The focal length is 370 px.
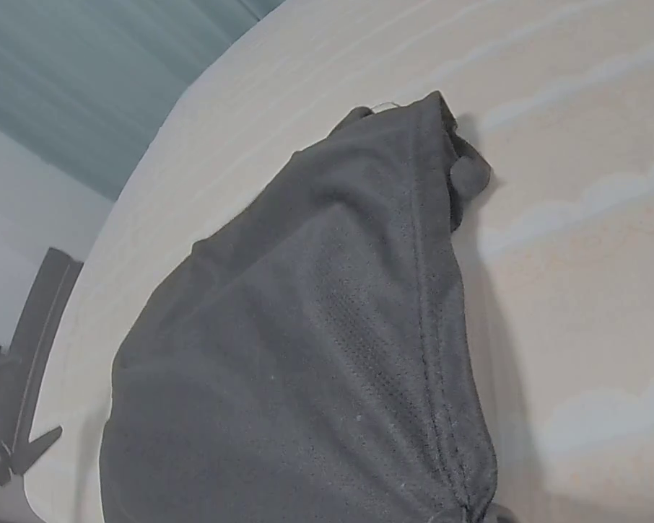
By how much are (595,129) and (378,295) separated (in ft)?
0.371

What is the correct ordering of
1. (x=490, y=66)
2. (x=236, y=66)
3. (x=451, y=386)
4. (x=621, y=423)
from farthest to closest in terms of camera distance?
(x=236, y=66)
(x=490, y=66)
(x=451, y=386)
(x=621, y=423)

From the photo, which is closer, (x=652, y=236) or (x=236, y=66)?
(x=652, y=236)

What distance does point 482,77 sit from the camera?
19.6cm

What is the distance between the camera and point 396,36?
31.4 centimetres

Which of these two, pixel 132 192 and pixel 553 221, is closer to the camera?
pixel 553 221

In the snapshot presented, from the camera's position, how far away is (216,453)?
6.36 inches

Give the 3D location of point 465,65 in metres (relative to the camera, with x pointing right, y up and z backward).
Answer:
(0.079, 0.127, -0.215)

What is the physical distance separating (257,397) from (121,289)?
0.462 m

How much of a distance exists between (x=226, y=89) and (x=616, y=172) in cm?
77.8

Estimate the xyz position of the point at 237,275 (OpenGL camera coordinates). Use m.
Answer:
(-0.050, -0.007, -0.219)

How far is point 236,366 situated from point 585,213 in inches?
6.30

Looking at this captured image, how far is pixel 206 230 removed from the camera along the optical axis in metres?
0.367

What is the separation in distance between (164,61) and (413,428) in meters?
2.118

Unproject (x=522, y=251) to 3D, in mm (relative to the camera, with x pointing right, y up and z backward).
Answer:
(69, 5, -122)

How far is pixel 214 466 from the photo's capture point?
0.160m

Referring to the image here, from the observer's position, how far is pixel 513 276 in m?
0.119

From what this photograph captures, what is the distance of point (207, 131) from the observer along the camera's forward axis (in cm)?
62.7

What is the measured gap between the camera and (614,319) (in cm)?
8.6

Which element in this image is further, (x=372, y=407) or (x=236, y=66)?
(x=236, y=66)

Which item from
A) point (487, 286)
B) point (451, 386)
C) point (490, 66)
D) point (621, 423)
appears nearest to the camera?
point (621, 423)

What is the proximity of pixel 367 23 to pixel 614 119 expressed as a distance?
0.350m

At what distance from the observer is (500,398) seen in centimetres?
10.0
